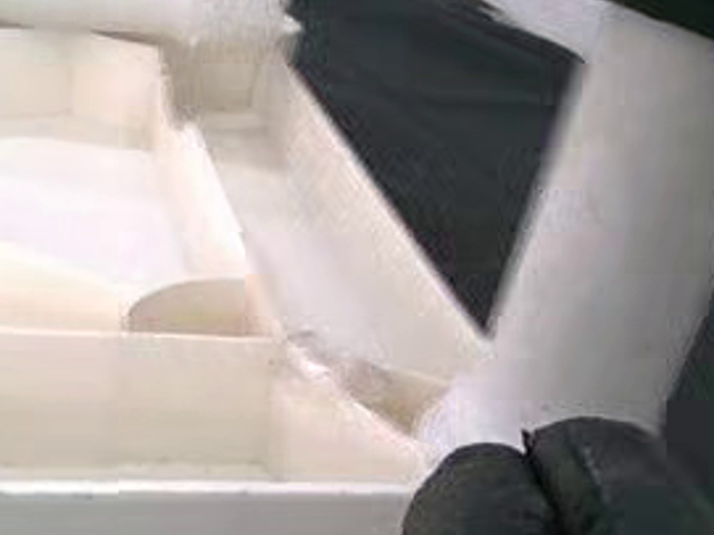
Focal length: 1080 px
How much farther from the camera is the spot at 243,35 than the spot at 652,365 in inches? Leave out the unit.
9.2

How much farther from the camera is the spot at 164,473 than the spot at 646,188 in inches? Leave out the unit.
2.3

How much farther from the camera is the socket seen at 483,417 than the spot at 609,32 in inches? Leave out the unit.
1.5

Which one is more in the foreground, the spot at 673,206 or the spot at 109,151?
spot at 673,206

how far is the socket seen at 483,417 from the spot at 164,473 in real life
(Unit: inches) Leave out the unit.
2.9

